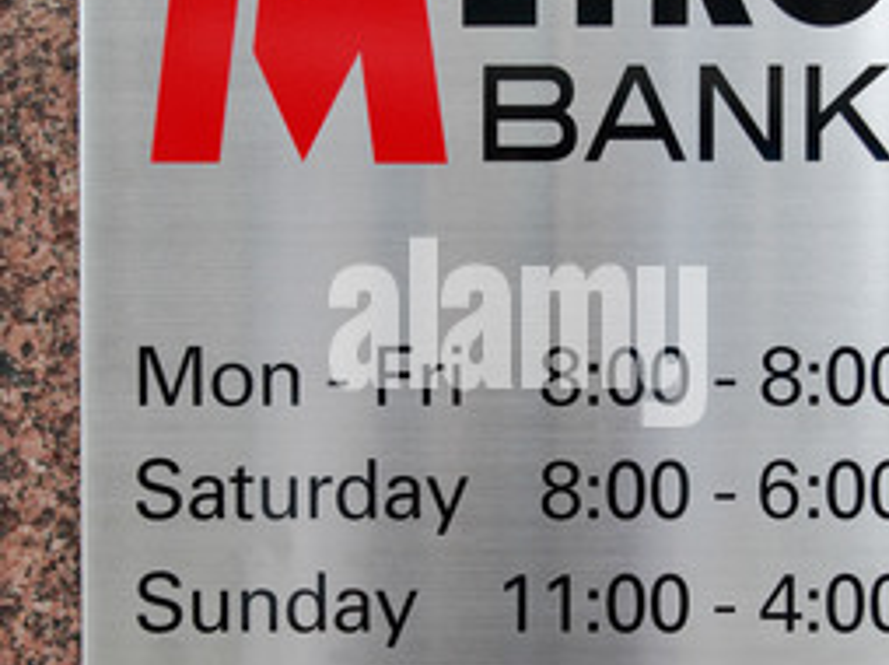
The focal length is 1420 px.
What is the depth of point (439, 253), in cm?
64.0
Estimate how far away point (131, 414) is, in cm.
64.4
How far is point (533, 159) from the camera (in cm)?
64.0
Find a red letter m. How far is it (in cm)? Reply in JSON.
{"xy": [302, 29], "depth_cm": 63.8}
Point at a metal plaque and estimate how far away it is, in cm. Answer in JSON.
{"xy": [533, 372], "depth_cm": 64.1}
